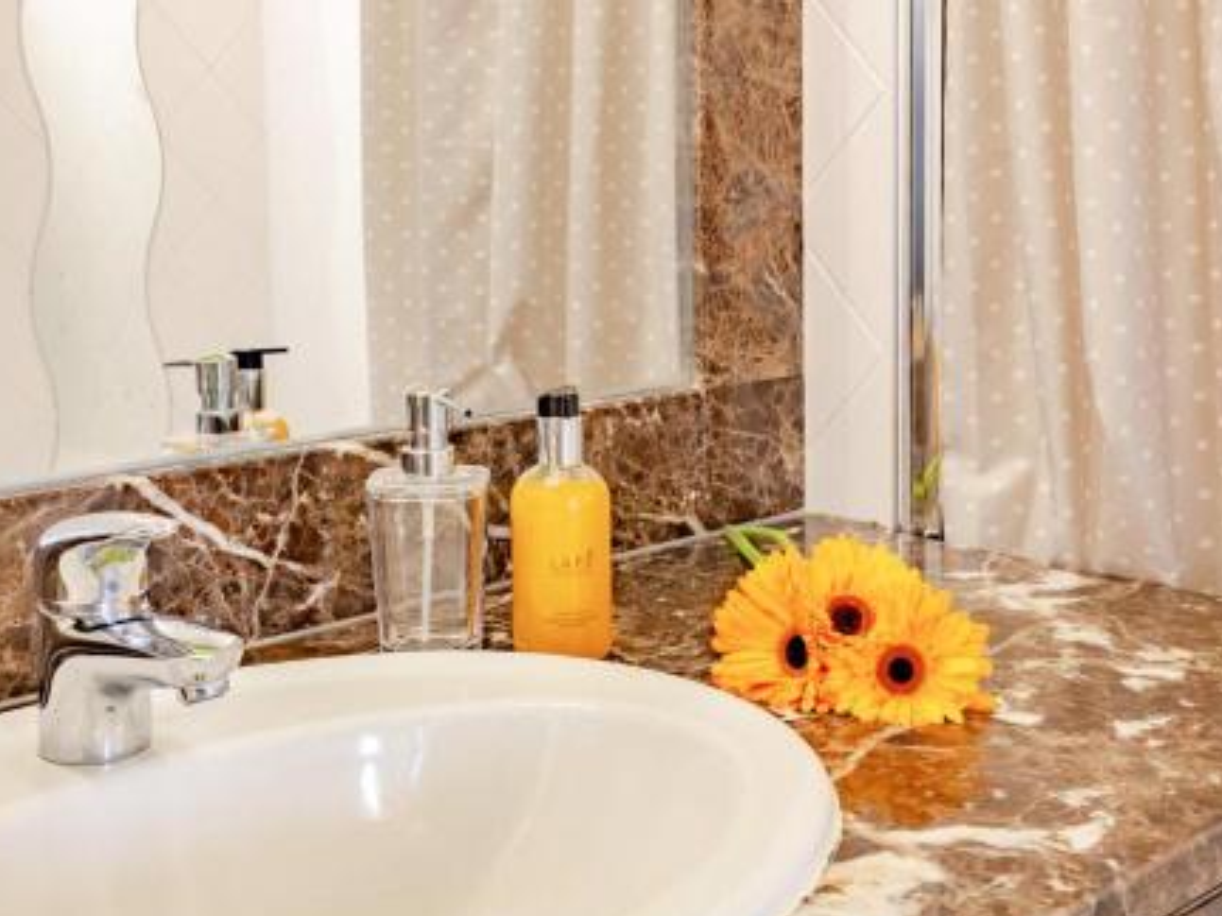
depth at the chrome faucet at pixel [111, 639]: 1.5m.
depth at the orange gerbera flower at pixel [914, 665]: 1.7m.
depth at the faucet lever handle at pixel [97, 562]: 1.5m.
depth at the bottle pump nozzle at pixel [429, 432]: 1.7m.
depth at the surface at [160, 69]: 1.7m.
